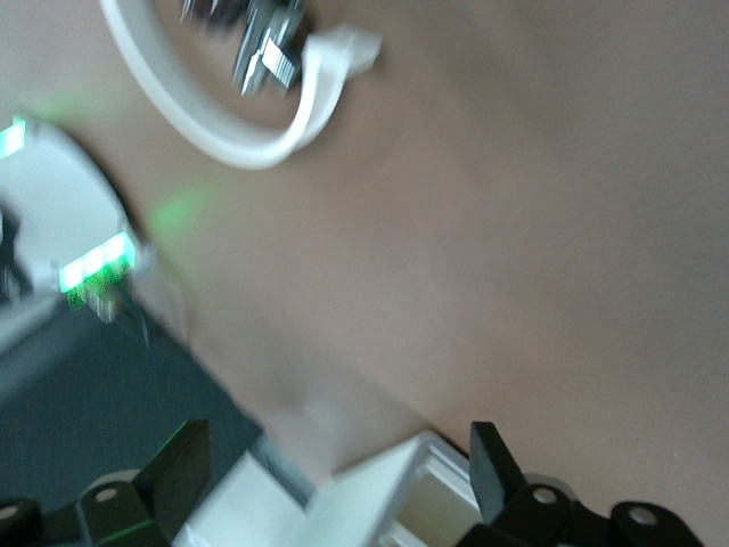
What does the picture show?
A blurry, tilted view past two black gripper fingers shows a plain beige-brown surface, a curved white object, a white device with glowing green lights and a white box-like object.

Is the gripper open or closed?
It's open.

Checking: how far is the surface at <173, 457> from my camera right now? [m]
0.125 meters

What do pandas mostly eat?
Bamboo

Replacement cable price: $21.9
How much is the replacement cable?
The replacement cable costs $21.9.

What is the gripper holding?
The gripper isn't holding anything.

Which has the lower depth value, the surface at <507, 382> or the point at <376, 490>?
the surface at <507, 382>

